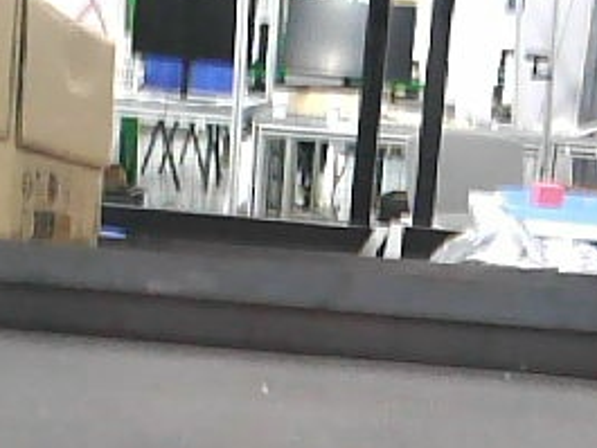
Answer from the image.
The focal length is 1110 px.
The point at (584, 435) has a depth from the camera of 76.6 cm.
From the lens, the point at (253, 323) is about 93.7 cm away.
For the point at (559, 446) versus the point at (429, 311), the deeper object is the point at (429, 311).
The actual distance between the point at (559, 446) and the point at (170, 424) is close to 26.2 cm.
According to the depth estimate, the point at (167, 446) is 69.9 cm from the camera.
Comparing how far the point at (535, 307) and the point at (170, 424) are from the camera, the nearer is the point at (170, 424).
